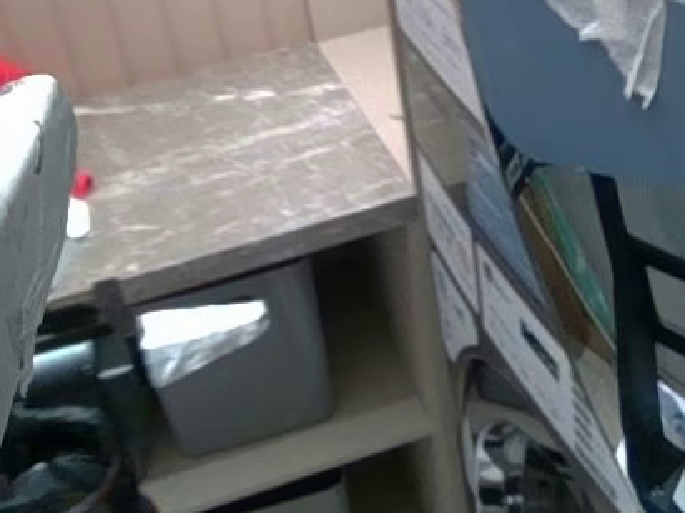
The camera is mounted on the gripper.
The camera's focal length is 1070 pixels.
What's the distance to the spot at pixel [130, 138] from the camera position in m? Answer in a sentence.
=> That's 1.40 metres.
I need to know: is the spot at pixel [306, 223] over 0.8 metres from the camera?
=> yes
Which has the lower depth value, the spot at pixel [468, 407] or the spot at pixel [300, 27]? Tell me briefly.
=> The spot at pixel [468, 407], it seems.
